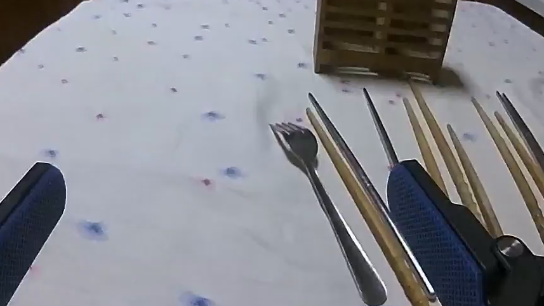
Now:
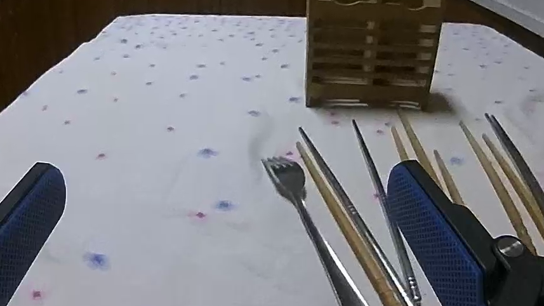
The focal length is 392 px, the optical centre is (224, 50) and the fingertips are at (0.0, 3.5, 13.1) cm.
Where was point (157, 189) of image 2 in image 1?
[159, 154]
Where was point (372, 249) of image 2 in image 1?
[388, 224]
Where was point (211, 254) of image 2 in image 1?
[216, 225]
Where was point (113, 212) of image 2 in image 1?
[113, 179]
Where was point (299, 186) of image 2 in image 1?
[311, 154]
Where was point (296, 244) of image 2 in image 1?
[307, 216]
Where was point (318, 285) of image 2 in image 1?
[332, 261]
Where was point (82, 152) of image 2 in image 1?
[79, 113]
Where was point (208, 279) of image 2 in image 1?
[214, 252]
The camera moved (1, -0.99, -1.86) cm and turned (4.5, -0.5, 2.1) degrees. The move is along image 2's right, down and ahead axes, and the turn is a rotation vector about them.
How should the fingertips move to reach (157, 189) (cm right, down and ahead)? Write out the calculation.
Same point in image 1: (159, 154)
Lens distortion: small
Corrected for the turn = (159, 154) rotated by (-4.5, 0.5, -2.1) degrees = (165, 190)
Parallax in x = 165 - 157 = 8 px, too small to triangulate
Depth by eye ≈ 28.2 cm
Right of the camera ≈ -5.1 cm
Down from the camera ≈ 10.5 cm
From the fingertips = (right, down, depth) - fingertips = (-5.1, 10.5, 28.2) - (0.0, 3.5, 13.1) = (-5.1, 7.0, 15.1) cm
Between the fingers? no
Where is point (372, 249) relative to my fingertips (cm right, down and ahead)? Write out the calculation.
Same point in image 1: (388, 224)
Lens distortion: noticeable, but triangulation still works here
Corrected for the turn = (388, 224) rotated by (-4.5, 0.5, -2.1) degrees = (406, 256)
Parallax in x = 406 - 372 = 34 px
Pixels from centre = 406 - 224 = 182 px
Depth = (focal length · move right - pixels from centre · move ahead) / parallax = (392 · 1 - 182 · (-1.86)) / 34 = (392 - (-338.52)) / 34 = 730.52 / 34 = 21.5 cm
Right of the camera ≈ 9.5 cm
Down from the camera ≈ 12.8 cm
From the fingertips = (right, down, depth) - fingertips = (9.5, 12.8, 21.5) - (0.0, 3.5, 13.1) = (9.5, 9.3, 8.4) cm
Between the fingers? no
